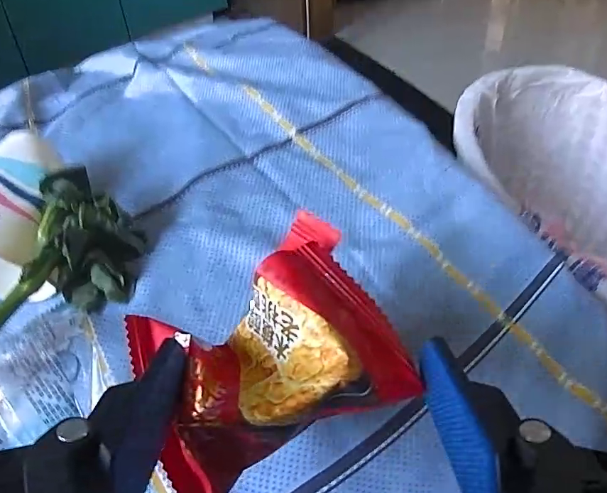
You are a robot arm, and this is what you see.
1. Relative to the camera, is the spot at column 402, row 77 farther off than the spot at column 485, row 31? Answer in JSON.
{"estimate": false}
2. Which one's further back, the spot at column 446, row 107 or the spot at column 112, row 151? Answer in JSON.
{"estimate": "spot at column 446, row 107"}
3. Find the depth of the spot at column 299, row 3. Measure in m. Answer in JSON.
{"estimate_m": 1.124}
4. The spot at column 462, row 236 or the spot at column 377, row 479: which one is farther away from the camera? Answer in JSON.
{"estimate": "spot at column 462, row 236"}
